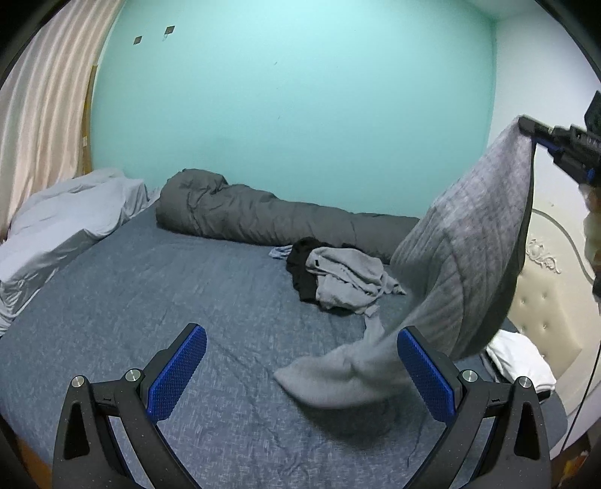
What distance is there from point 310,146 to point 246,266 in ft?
2.500

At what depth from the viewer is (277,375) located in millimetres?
489

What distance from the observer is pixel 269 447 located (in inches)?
13.34

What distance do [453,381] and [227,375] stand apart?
51.0cm

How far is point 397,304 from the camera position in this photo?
0.860 meters

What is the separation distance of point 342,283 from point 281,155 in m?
0.808

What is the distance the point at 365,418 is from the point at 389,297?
550mm

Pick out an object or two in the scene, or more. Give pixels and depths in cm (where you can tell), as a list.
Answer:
- bed (150,285): 63.4 cm
- grey sweater (462,256)

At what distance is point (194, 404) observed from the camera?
373 millimetres

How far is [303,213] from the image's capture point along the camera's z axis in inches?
43.25

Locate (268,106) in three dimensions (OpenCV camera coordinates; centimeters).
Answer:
(-17.7, -82.0, 106.7)

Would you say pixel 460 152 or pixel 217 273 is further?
pixel 460 152

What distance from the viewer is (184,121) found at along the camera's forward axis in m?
1.061

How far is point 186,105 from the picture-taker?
1016 mm

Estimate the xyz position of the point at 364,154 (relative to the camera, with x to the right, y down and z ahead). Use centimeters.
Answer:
(36.2, -58.9, 120.7)

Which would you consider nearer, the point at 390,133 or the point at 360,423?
the point at 360,423

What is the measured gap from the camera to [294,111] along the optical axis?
1.090m

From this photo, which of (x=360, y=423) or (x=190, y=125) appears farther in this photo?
(x=190, y=125)
